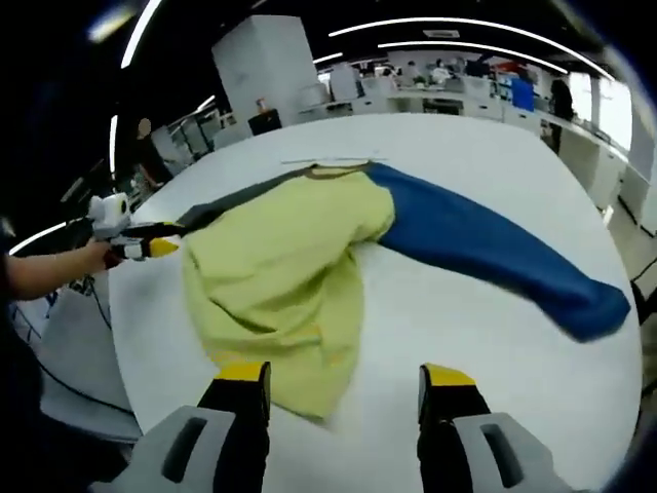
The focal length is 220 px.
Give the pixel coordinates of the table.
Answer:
(513, 371)

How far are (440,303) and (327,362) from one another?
0.09 m

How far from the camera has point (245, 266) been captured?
234 mm

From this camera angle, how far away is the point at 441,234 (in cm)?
19.4

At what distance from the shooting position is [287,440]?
108 mm

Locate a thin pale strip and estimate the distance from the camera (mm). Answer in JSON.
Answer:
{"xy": [305, 160], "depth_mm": 467}

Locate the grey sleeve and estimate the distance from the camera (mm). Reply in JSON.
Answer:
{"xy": [231, 203], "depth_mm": 380}

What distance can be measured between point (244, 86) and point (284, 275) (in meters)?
3.54

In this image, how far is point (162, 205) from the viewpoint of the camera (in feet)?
2.24

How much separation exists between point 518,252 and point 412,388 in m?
0.16

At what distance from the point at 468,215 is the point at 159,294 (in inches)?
17.20

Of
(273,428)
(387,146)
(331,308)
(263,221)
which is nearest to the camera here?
(273,428)

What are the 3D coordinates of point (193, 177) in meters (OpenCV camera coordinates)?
(-0.722, -0.425, 0.846)

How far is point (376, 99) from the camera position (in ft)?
5.78

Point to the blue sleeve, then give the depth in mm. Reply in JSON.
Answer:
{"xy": [494, 252], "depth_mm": 164}

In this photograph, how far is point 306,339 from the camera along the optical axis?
6.19 inches

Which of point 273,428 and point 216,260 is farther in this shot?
point 216,260

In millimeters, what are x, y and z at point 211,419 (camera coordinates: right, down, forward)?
(-41, 51, 48)

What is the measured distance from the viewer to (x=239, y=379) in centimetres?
7.6

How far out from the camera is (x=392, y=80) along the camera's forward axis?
157.7 centimetres

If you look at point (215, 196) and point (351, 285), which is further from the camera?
point (215, 196)
